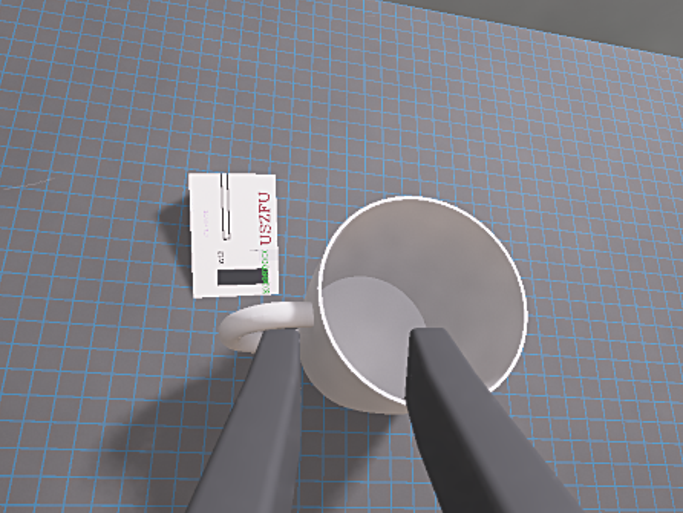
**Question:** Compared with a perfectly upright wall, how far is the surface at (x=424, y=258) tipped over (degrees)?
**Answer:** 5

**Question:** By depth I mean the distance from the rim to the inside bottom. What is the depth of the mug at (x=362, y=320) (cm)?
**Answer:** 8

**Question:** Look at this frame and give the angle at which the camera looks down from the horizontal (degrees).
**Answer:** 64

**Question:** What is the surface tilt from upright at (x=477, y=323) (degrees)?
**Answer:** 4

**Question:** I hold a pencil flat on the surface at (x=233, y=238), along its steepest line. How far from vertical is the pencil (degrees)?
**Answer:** 70

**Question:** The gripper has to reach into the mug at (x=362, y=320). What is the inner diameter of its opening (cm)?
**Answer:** 8

